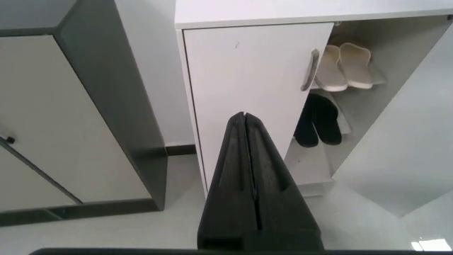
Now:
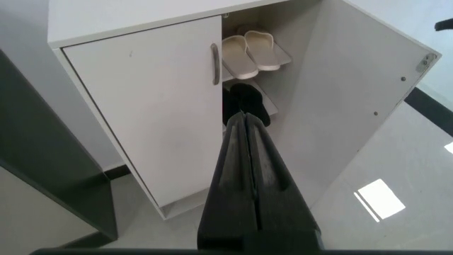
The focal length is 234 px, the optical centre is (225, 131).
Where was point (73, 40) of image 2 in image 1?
[195, 24]
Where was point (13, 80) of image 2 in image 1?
[124, 49]
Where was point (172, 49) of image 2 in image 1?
[275, 48]
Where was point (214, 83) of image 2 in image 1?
[302, 89]
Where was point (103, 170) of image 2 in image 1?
[165, 145]
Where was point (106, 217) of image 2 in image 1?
[159, 188]
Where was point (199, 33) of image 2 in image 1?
[306, 37]
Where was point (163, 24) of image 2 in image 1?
[276, 22]
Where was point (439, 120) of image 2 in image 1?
out of view
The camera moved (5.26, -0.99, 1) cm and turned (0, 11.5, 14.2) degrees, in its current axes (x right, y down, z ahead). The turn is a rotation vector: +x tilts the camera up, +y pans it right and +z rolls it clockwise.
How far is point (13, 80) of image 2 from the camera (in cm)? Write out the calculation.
Same point in image 1: (124, 49)
Lens distortion: small
Without the rotation = (124, 49) rotated by (0, -11.5, -14.2) degrees = (42, 76)
Disparity in x = 42 - 13 = 29 px
Pixels from centre = 42 - 225 = -183 px
Depth = (focal length * move right - pixels from centre * move ahead) / disparity = (234 * 5.26 - (-183) * 1) / 29 = (1230.84 - (-183)) / 29 = 1413.84 / 29 = 48.8 cm
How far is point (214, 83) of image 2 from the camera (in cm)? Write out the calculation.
Same point in image 1: (302, 89)
Lens distortion: small
Without the rotation = (302, 89) rotated by (0, -11.5, -14.2) degrees = (241, 79)
Disparity in x = 241 - 214 = 27 px
Pixels from centre = 241 - 225 = 16 px
Depth = (focal length * move right - pixels from centre * move ahead) / disparity = (234 * 5.26 - 16 * 1) / 27 = (1230.84 - 16) / 27 = 1214.84 / 27 = 45.0 cm
